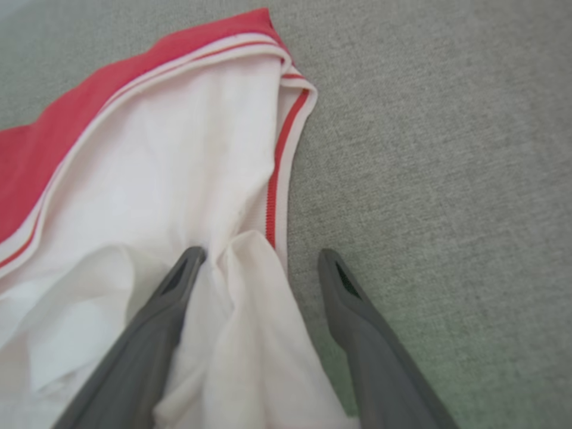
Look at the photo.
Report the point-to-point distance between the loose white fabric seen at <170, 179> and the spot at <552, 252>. Estimated: 5.1 inches.
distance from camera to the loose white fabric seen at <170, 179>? It's about 4.0 inches away.
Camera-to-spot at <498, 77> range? The depth is 4.6 inches.
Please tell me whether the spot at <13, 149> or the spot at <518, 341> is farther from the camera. Probably the spot at <13, 149>.
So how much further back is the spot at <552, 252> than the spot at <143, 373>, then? The spot at <552, 252> sits 1.4 inches further back.
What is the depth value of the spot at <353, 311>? 3.1 inches.
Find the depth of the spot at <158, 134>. Its depth is about 4.1 inches.
